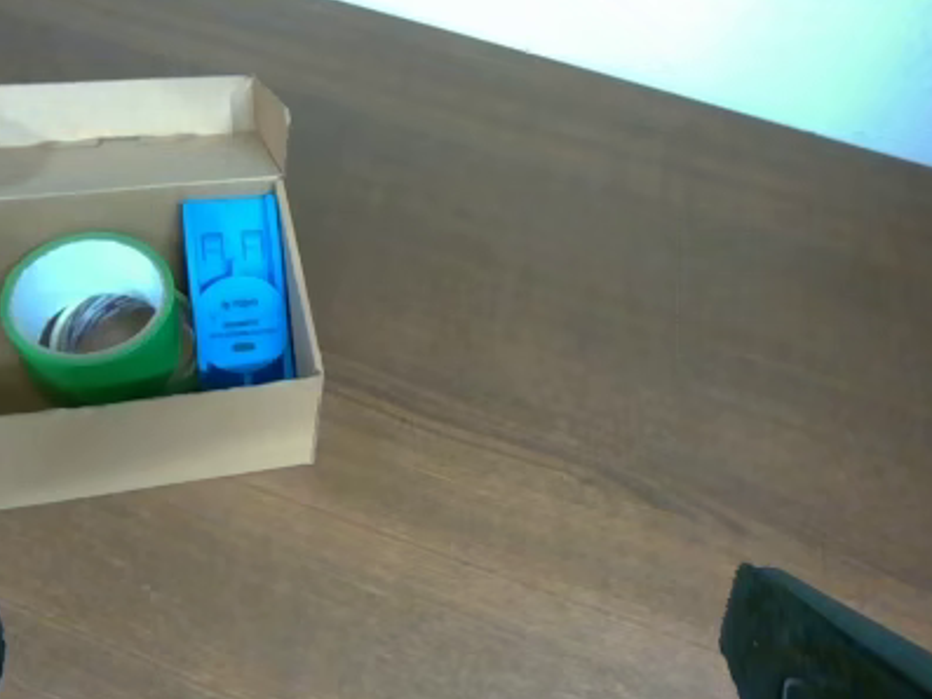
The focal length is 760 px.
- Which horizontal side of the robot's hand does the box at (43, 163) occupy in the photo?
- Left
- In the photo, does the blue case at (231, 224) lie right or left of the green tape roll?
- Right
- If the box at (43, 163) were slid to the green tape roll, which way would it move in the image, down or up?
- Down
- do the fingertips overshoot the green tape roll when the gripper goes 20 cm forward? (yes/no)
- No
